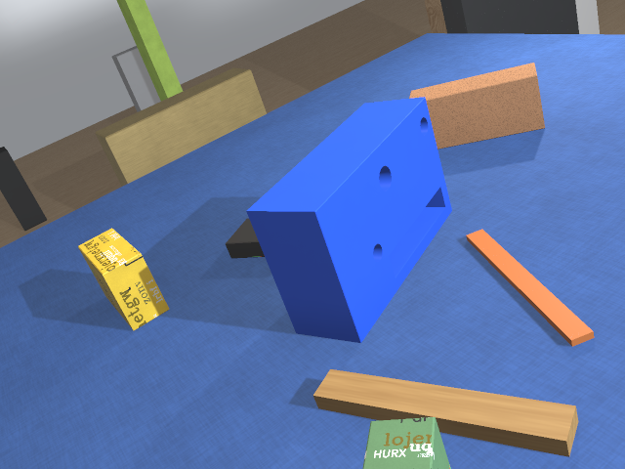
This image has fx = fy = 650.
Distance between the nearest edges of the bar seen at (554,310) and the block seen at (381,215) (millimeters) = 31
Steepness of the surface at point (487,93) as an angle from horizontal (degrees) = 90
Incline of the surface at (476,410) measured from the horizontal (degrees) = 0
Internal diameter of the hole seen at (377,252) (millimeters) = 14
